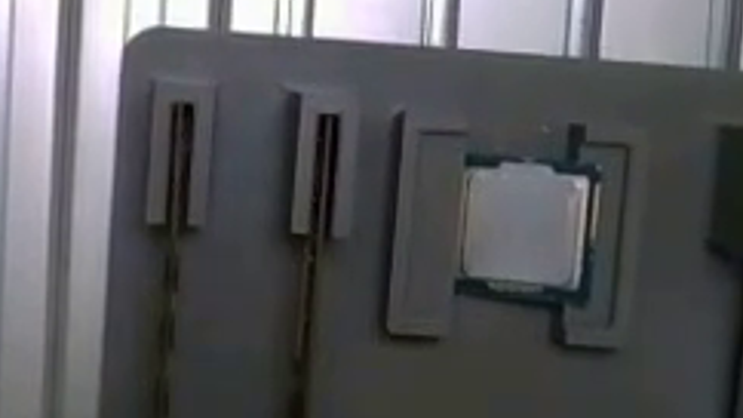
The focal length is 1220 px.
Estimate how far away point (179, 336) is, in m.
0.323
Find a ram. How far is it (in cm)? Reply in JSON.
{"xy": [293, 385], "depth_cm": 32.5}
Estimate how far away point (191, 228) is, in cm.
31.8
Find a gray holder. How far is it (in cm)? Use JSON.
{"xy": [686, 118], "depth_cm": 32.3}
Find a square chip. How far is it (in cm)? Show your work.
Location: (538, 225)
Opposite edges: (460, 224), (592, 231)
Apparent size = √((592 − 460)² + (231 − 224)²) = 132 px
Real size ≈ 3.4 cm
Depth = focal length × real size / apparent size = 1220 × 3.4 / 132 = 31.4 cm
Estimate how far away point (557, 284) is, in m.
0.317
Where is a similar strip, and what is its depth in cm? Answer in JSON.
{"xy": [167, 351], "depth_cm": 32.2}
